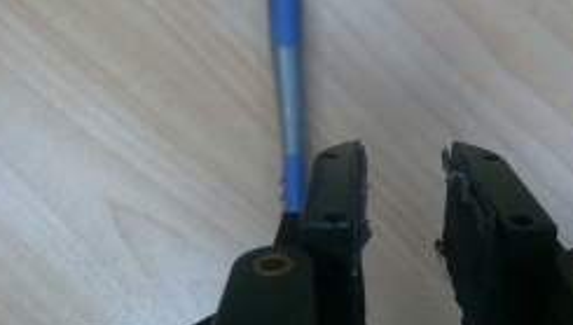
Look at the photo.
Estimate how far from the lens point (419, 15) is. Tell me briefly.
Roughly 6.1 inches.
Estimate the camera's range to point (316, 148). Tell me briefly.
Close to 6.0 inches.
What's the range from the camera to point (326, 113)? Tell me briefly.
About 6.0 inches from the camera.
In this picture, how far from the camera is point (546, 1)? Tell me briefly.
About 6.1 inches from the camera.
Tell me how far it is between point (401, 153) and point (567, 57). Tell me briefly.
Close to 2.5 inches.
I'd like the distance from the camera to point (525, 160). Tell me briefly.
Looks like 5.9 inches.
how far is it point (316, 148) to point (546, 1)
Tell me briefly.
About 3.5 inches.
